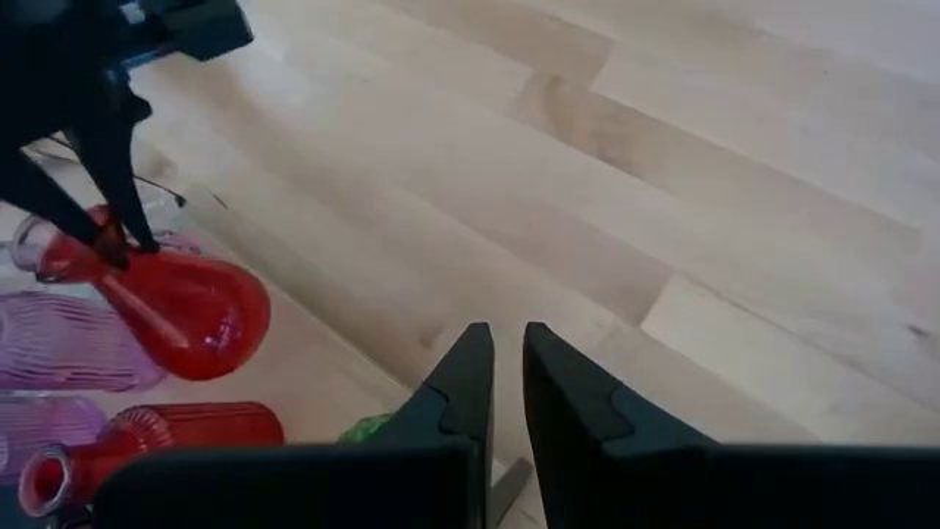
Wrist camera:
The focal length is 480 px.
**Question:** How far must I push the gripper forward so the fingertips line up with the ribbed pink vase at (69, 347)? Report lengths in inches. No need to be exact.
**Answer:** 7

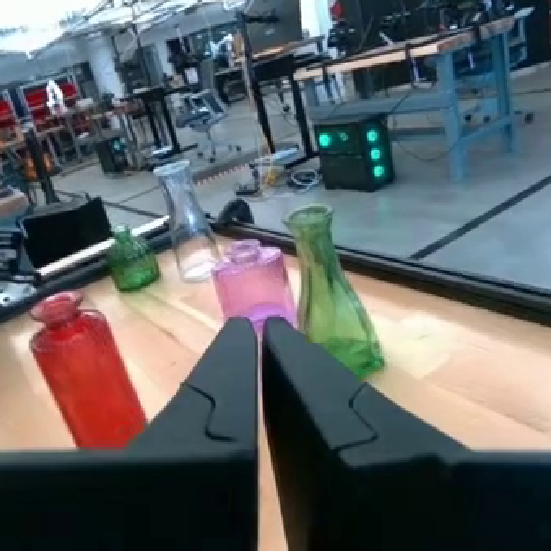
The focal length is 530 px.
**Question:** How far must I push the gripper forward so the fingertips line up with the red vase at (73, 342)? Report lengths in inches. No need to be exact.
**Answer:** 7

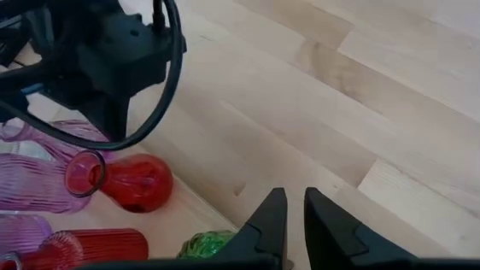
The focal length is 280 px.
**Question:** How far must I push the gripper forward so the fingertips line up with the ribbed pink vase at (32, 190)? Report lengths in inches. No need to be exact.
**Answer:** 7

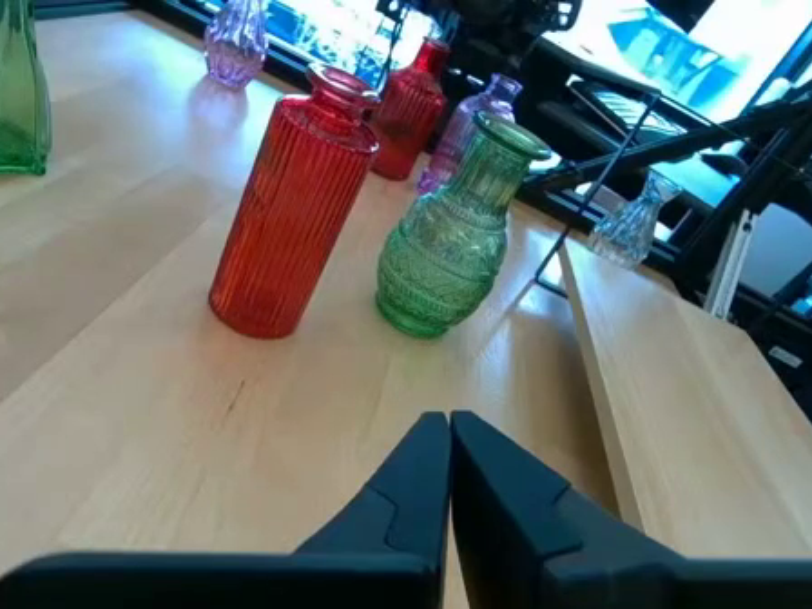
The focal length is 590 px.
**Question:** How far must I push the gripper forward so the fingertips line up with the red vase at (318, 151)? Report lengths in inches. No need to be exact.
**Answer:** 7

